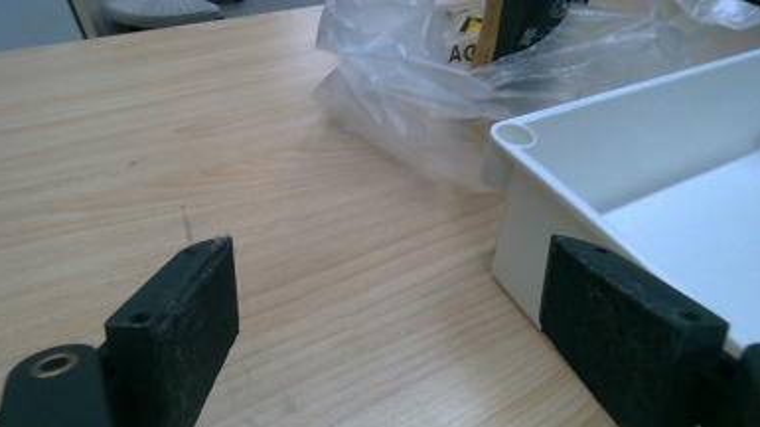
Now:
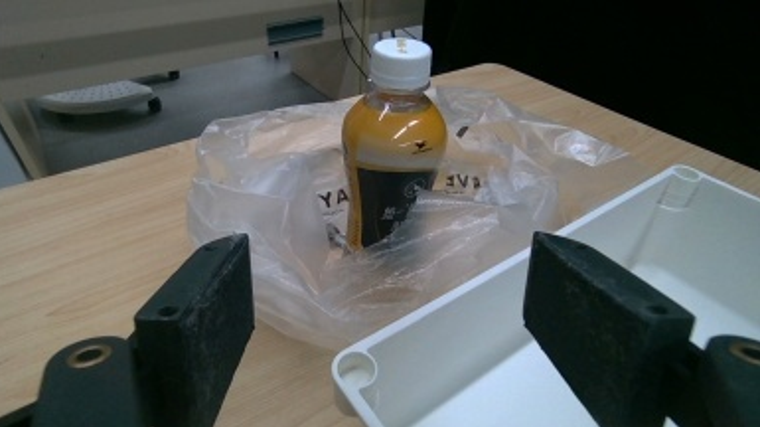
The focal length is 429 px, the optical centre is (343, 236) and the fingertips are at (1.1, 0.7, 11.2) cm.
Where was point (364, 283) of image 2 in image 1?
[514, 74]
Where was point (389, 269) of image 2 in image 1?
[538, 66]
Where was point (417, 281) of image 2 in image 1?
[571, 76]
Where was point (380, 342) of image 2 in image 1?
[538, 120]
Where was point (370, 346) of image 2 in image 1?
[527, 121]
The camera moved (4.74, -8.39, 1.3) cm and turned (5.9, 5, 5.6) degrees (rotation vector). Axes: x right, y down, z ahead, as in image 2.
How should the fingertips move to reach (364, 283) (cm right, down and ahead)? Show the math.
Same point in image 1: (514, 74)
Lens distortion: small
Without the rotation = (514, 74) rotated by (-5.9, -5, -5.6) degrees = (454, 113)
Parallax in y = 113 - 283 = -170 px
Pixels from centre = 113 - 236 = -123 px
Depth = (focal length * move down - pixels from centre * move ahead) / parallax = (429 * (-8.39) - (-123) * 1.3) / (-170) = (-3599.31 - (-159.9)) / (-170) = -3439.41 / (-170) = 20.2 cm
Right of the camera = (x - centre x) * depth / focal length = (364 - 343) * 20.2 / 429 = 1.0 cm
Down from the camera = (y - centre y) * depth / focal length = (283 - 236) * 20.2 / 429 = 2.2 cm
Offset = (right, down, depth) - fingertips = (1.0, 2.2, 20.2) - (1.1, 0.7, 11.2) = (-0.1, 1.5, 9.0) cm
Between the fingers? no
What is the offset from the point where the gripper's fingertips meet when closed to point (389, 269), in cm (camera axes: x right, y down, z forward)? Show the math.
Same point in image 1: (538, 66)
Lens distortion: small
Without the rotation = (538, 66) rotated by (-5.9, -5, -5.6) degrees = (475, 105)
Parallax in y = 105 - 269 = -164 px
Pixels from centre = 105 - 236 = -131 px
Depth = (focal length * move down - pixels from centre * move ahead) / parallax = (429 * (-8.39) - (-131) * 1.3) / (-164) = (-3599.31 - (-170.3)) / (-164) = -3429.01 / (-164) = 20.9 cm
Right of the camera = (x - centre x) * depth / focal length = (389 - 343) * 20.9 / 429 = 2.2 cm
Down from the camera = (y - centre y) * depth / focal length = (269 - 236) * 20.9 / 429 = 1.6 cm
Offset = (right, down, depth) - fingertips = (2.2, 1.6, 20.9) - (1.1, 0.7, 11.2) = (1.1, 0.9, 9.7) cm
Between the fingers? no
